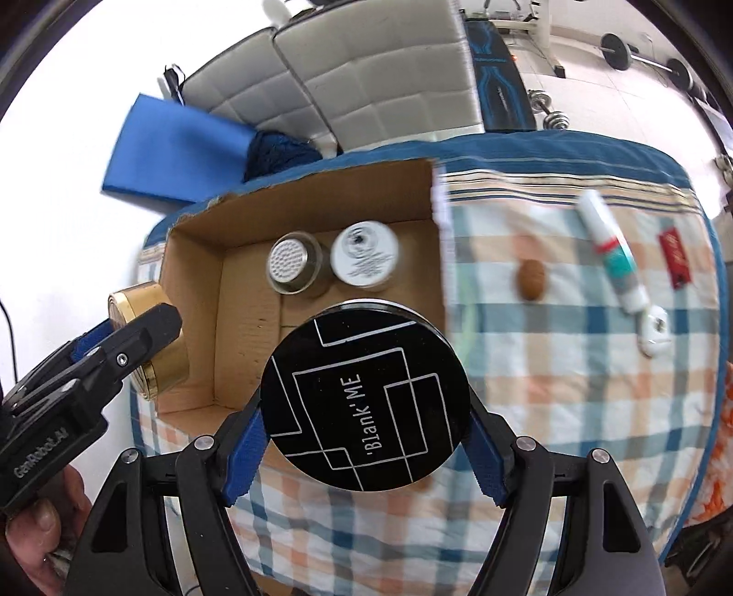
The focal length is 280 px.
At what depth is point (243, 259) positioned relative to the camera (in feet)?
1.233

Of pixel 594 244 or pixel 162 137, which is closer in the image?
pixel 594 244

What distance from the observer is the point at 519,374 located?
0.805 ft

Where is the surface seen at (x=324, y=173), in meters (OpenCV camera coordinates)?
(-0.033, -0.118, 0.221)

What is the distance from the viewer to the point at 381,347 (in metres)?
0.088

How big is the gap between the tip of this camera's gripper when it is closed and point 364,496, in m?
0.235

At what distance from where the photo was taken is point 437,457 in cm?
9.0

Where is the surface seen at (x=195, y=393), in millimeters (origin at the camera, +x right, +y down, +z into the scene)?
(-234, 114, 336)

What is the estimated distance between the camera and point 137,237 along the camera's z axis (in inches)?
21.78

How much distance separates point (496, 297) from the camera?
0.262 meters

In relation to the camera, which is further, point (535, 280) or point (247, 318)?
point (247, 318)

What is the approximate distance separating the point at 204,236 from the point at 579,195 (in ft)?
1.546

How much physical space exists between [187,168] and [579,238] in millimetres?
851

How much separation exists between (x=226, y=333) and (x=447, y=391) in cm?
36.3

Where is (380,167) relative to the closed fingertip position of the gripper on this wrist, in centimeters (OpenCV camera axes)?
(1.4, -15.4, 8.0)

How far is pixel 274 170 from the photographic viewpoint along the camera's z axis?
0.706 metres

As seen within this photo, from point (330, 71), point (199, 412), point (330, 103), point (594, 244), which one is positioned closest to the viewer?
point (594, 244)

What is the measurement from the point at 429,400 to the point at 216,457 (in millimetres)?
69

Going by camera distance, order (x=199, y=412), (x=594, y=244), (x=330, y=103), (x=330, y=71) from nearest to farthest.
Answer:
(x=594, y=244)
(x=199, y=412)
(x=330, y=71)
(x=330, y=103)

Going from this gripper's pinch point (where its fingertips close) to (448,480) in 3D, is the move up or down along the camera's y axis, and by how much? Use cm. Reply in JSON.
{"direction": "down", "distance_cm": 14.3}

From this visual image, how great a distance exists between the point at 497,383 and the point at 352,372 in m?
0.219

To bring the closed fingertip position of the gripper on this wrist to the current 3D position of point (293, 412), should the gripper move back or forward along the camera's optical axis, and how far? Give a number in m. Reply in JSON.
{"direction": "back", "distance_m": 0.037}

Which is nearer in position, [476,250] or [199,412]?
[476,250]

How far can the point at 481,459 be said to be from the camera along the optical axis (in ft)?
0.246

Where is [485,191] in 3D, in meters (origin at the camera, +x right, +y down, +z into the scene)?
(0.133, -0.130, 0.266)

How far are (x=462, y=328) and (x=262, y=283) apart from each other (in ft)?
0.841

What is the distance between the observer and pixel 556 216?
23.8cm
